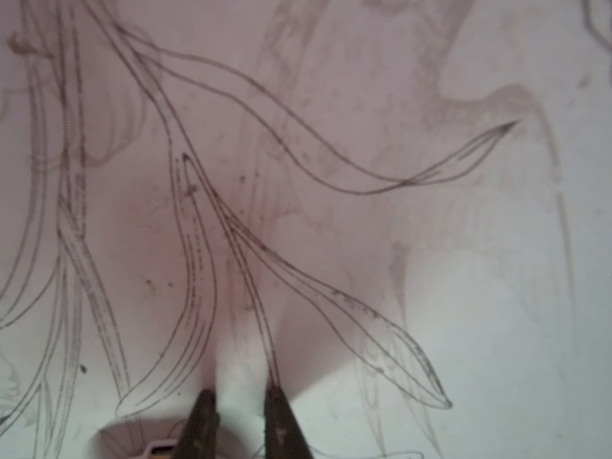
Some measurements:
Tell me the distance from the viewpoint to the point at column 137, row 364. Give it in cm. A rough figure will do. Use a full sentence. From where the picture was taken, the point at column 137, row 364 is about 9cm away.
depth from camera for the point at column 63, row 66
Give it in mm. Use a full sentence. The estimated depth of the point at column 63, row 66 from the camera is 58mm.
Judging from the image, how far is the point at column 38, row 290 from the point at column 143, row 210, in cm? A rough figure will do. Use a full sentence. The Euclidean distance from the point at column 38, row 290 to the point at column 143, row 210 measures 4cm.
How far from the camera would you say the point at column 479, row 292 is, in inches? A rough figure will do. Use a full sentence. The camera is separated from the point at column 479, row 292 by 4in.
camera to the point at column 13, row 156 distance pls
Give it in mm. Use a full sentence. The point at column 13, row 156 is at a depth of 62mm.
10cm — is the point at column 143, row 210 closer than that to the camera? yes
